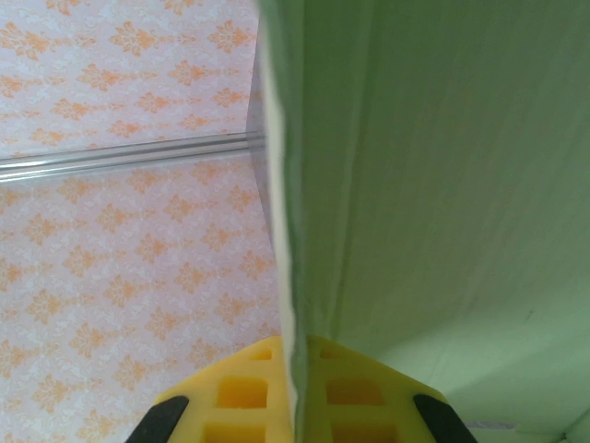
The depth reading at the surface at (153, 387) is 0.620 m.
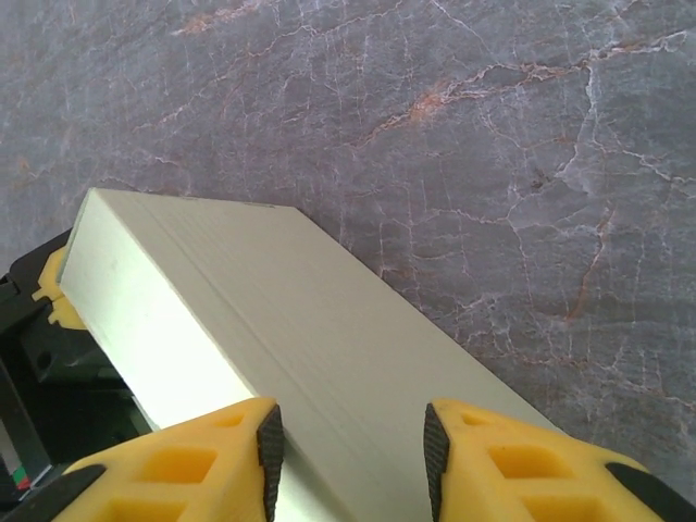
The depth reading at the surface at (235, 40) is 0.239 m.
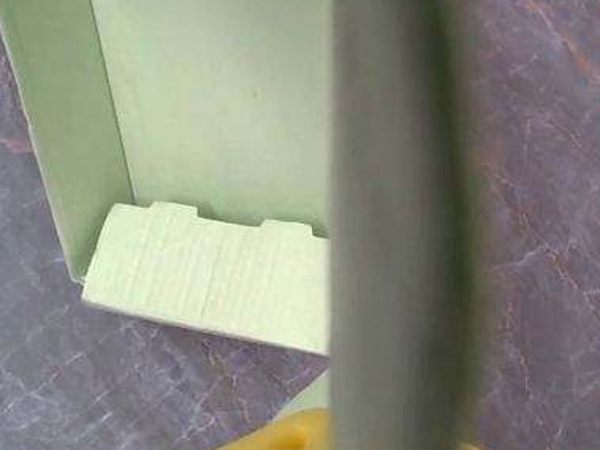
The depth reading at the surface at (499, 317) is 0.295 m.
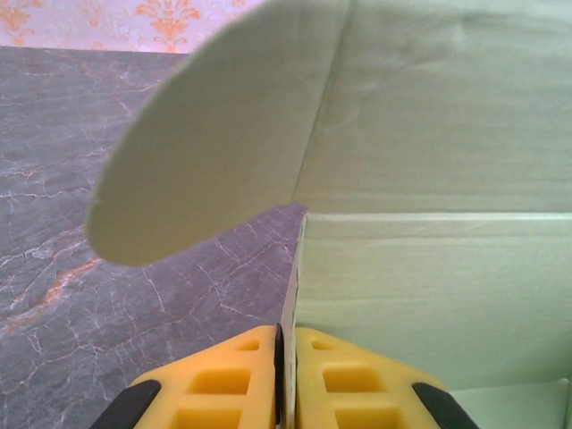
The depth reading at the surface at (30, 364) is 0.157 m.
